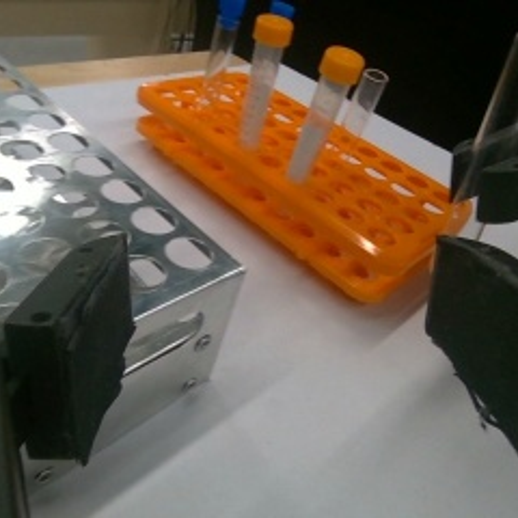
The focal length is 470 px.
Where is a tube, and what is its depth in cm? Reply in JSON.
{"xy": [342, 61], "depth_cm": 23.7}
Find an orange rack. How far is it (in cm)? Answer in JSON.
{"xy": [359, 221], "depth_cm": 28.5}
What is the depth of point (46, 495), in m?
0.174
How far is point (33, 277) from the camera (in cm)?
15.5
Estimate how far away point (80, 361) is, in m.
0.073
